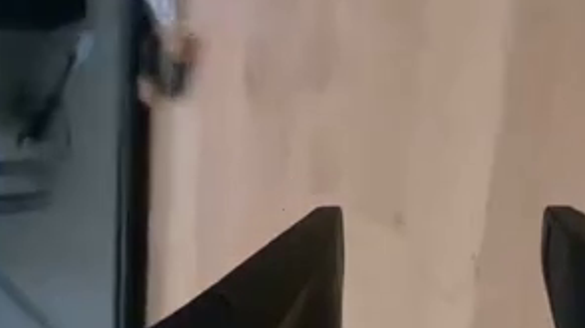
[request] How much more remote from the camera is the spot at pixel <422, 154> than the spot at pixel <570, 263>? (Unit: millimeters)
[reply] About 234 millimeters
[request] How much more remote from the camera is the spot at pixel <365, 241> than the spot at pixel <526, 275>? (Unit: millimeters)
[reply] About 74 millimeters
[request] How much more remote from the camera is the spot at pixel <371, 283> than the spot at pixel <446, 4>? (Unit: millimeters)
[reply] About 59 millimeters
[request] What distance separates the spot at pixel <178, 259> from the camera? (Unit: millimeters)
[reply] About 510 millimeters
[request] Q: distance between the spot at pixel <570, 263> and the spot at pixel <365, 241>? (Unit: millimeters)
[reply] About 273 millimeters
